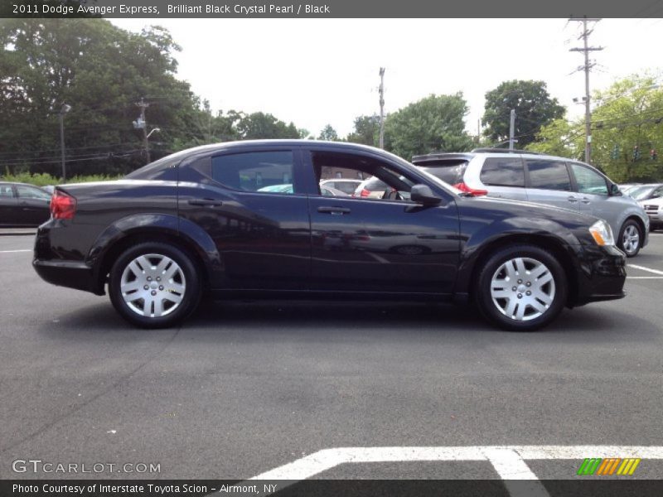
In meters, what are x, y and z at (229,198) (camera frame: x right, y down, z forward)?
(-0.89, -0.44, 5.17)

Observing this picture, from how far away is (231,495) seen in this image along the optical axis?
8.12 feet

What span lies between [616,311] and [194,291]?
4.25 m

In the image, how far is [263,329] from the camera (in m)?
5.29

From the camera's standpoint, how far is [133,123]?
53.7 metres

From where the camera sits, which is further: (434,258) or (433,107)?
(433,107)

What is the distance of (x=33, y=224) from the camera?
17922mm

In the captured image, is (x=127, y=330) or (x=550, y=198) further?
(x=550, y=198)

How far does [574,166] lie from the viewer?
32.9ft

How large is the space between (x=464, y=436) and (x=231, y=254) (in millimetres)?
2758

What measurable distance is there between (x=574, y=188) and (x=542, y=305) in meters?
5.40

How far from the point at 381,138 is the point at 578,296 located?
43.3 metres

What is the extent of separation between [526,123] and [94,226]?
257ft

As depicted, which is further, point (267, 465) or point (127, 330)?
point (127, 330)

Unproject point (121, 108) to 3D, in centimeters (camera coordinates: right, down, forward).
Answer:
(-1924, -1286, 5438)

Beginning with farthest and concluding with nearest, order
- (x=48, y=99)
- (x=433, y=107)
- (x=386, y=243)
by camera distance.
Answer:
1. (x=433, y=107)
2. (x=48, y=99)
3. (x=386, y=243)

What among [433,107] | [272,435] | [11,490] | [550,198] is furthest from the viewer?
[433,107]

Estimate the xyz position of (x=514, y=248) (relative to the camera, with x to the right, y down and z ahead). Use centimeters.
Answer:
(160, 0, 521)

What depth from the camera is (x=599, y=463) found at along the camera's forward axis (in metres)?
2.76

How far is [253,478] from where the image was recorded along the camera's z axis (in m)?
2.61

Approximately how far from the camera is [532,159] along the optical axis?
31.8 ft

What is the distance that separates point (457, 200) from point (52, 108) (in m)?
56.2

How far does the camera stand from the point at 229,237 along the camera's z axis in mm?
5133
